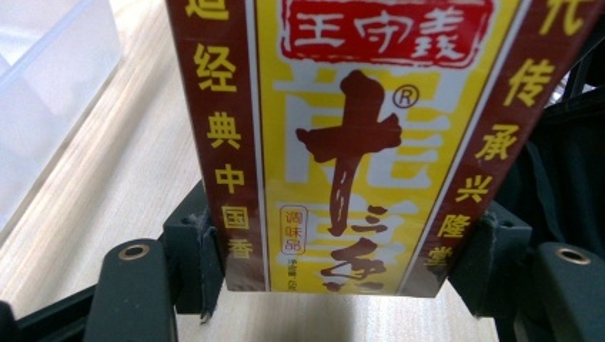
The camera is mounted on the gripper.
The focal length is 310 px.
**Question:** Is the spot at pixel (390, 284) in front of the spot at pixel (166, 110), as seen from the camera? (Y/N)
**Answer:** Y

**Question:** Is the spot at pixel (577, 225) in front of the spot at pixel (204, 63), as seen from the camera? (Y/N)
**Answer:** N

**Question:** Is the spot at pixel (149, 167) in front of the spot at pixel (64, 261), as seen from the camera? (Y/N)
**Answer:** N

